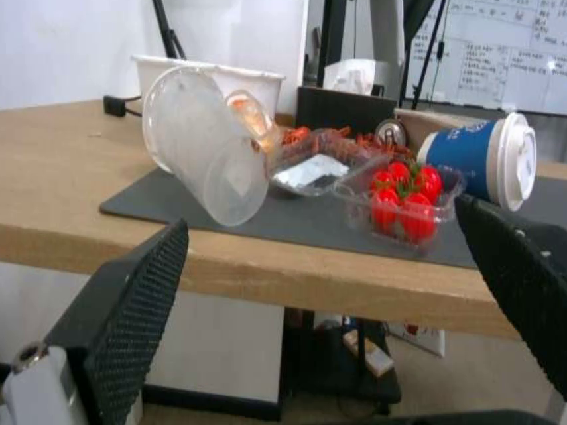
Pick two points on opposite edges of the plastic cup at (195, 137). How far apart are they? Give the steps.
Physical size: about 14.4 cm
Endpoints: (155, 80), (251, 217)
Size in pixels = sqrt((251 - 155)^2 + (217 - 80)^2) = 167 px
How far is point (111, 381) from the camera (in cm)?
7.1
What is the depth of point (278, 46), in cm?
76.2
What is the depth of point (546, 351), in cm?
7.6
